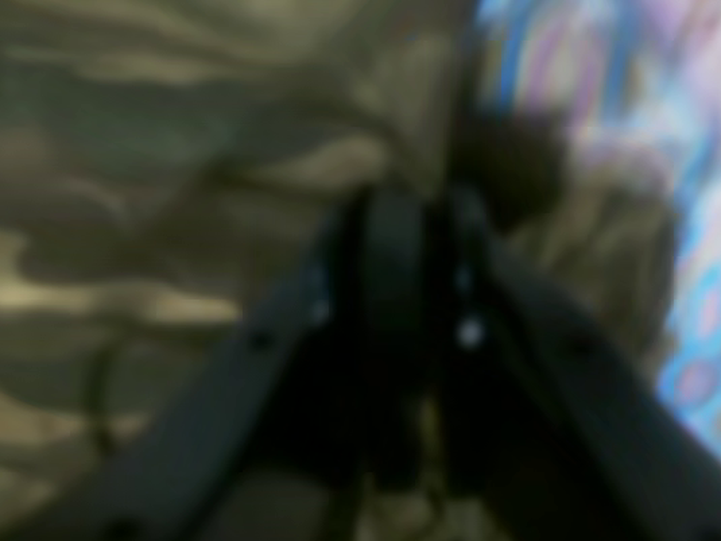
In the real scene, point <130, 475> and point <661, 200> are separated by 19 cm, point to point.
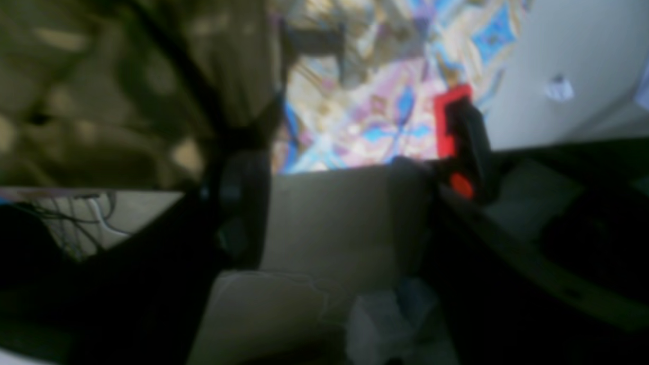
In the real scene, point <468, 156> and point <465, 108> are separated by 3 cm, point to point.
